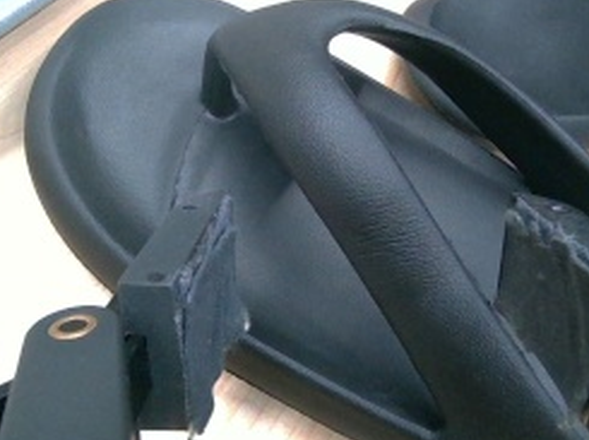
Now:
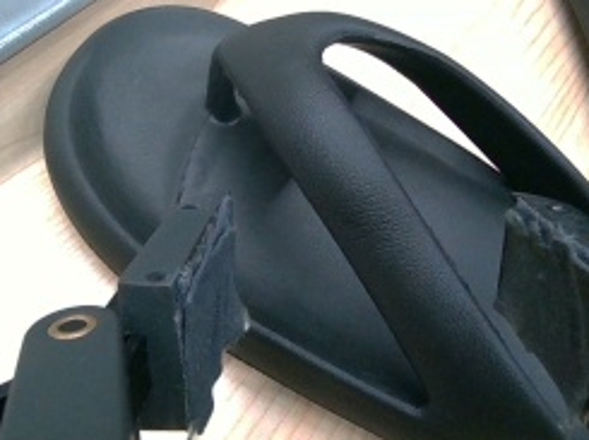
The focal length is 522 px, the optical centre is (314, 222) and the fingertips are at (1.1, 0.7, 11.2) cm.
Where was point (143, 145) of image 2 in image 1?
[133, 144]
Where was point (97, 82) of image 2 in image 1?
[81, 76]
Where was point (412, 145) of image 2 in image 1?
[423, 142]
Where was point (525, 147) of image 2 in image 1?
[546, 145]
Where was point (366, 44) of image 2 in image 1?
[377, 33]
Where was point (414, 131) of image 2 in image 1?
[426, 126]
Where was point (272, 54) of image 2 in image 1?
[275, 45]
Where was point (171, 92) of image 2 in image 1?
[163, 85]
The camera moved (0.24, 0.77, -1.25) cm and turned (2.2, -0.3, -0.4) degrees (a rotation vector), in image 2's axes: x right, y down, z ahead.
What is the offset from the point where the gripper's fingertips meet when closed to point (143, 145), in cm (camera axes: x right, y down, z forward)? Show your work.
Same point in image 1: (133, 144)
Lens distortion: small
Corrected for the turn = (133, 144) rotated by (-2.2, 0.3, 0.4) degrees = (137, 163)
Parallax in y = 163 - 145 = 18 px
Pixels from centre = 163 - 222 = -59 px
Depth = (focal length * move down - pixels from centre * move ahead) / parallax = (522 * 0.77 - (-59) * (-1.25)) / 18 = (401.94 - 73.75) / 18 = 328.19 / 18 = 18.2 cm
Right of the camera = (x - centre x) * depth / focal length = (143 - 314) * 18.2 / 522 = -6.0 cm
Down from the camera = (y - centre y) * depth / focal length = (145 - 222) * 18.2 / 522 = -2.7 cm
Offset = (right, down, depth) - fingertips = (-6.0, -2.7, 18.2) - (1.1, 0.7, 11.2) = (-7.1, -3.4, 7.0) cm
Would closing now pinch that exact spot? no
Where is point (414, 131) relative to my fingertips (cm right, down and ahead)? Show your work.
Same point in image 1: (426, 126)
Lens distortion: small, but the shift is too small to rely on once the turn is undone
Depth by eye: about 19.9 cm
Right of the camera = (x - centre x) * depth / focal length = (414 - 314) * 19.9 / 522 = 3.8 cm
Down from the camera = (y - centre y) * depth / focal length = (131 - 222) * 19.9 / 522 = -3.5 cm
Offset = (right, down, depth) - fingertips = (3.8, -3.5, 19.9) - (1.1, 0.7, 11.2) = (2.7, -4.2, 8.7) cm
Would closing now pinch that exact spot? no
